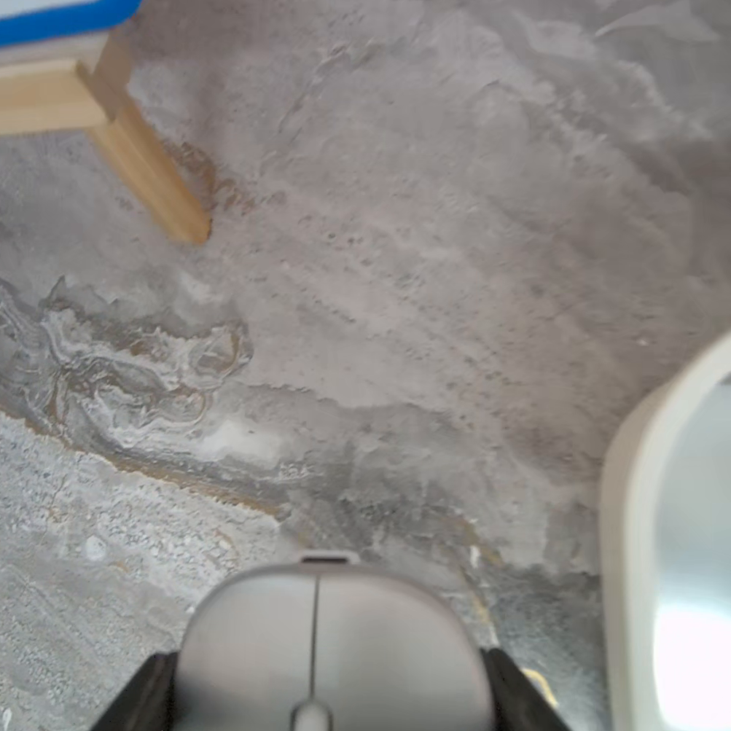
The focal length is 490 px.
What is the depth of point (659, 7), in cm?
16.6
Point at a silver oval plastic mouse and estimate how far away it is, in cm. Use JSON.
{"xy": [331, 685], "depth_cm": 7.5}
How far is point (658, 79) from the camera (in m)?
0.17
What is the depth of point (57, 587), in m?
0.22
